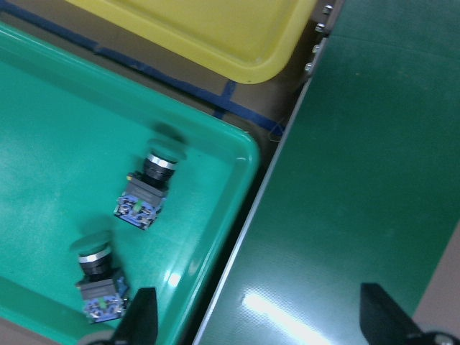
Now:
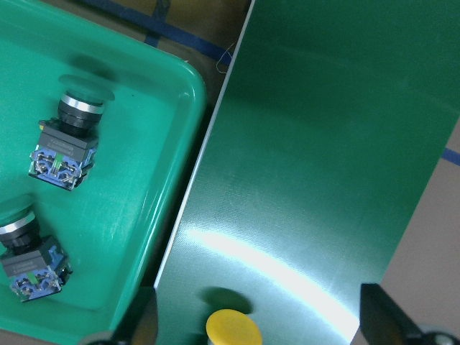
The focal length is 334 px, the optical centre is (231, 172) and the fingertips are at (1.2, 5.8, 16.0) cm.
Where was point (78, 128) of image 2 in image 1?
[156, 180]
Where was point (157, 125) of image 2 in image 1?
[216, 181]
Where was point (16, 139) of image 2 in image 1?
[106, 186]
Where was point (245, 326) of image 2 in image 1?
out of view
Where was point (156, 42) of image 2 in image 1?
[222, 115]
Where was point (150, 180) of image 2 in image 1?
[206, 225]
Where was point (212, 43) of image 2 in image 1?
[266, 117]
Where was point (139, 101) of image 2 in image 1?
[204, 161]
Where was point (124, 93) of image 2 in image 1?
[193, 153]
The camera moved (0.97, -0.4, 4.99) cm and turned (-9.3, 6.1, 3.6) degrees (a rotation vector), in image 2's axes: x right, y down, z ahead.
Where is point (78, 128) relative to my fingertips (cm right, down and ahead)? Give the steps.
Match in image 1: (156, 180)
Lens distortion: small
Corrected for the turn = (156, 180) rotated by (9.3, -6.1, -3.6) degrees = (116, 131)
Parallax in x = 116 - 78 = 38 px
Pixels from centre = 116 - 231 = -115 px
Depth = (focal length * move right - pixels from centre * move ahead) / parallax = (334 * 0.97 - (-115) * 4.99) / 38 = (323.98 - (-573.85)) / 38 = 897.83 / 38 = 23.6 cm
Right of the camera = (x - centre x) * depth / focal length = (78 - 231) * 23.6 / 334 = -10.8 cm
Down from the camera = (y - centre y) * depth / focal length = (128 - 172) * 23.6 / 334 = -3.1 cm
Offset = (right, down, depth) - fingertips = (-10.8, -3.1, 23.6) - (1.2, 5.8, 16.0) = (-12.0, -8.9, 7.6) cm
Would closing now pinch that exact spot? no
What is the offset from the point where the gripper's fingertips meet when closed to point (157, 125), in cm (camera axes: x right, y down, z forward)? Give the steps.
Match in image 1: (216, 181)
Lens distortion: small
Corrected for the turn = (216, 181) rotated by (9.3, -6.1, -3.6) degrees = (179, 128)
Parallax in x = 179 - 157 = 22 px
Pixels from centre = 179 - 231 = -52 px
Depth = (focal length * move right - pixels from centre * move ahead) / parallax = (334 * 0.97 - (-52) * 4.99) / 22 = (323.98 - (-259.48)) / 22 = 583.46 / 22 = 26.5 cm
Right of the camera = (x - centre x) * depth / focal length = (157 - 231) * 26.5 / 334 = -5.9 cm
Down from the camera = (y - centre y) * depth / focal length = (125 - 172) * 26.5 / 334 = -3.7 cm
Offset = (right, down, depth) - fingertips = (-5.9, -3.7, 26.5) - (1.2, 5.8, 16.0) = (-7.1, -9.5, 10.5) cm
Would closing now pinch that exact spot? no
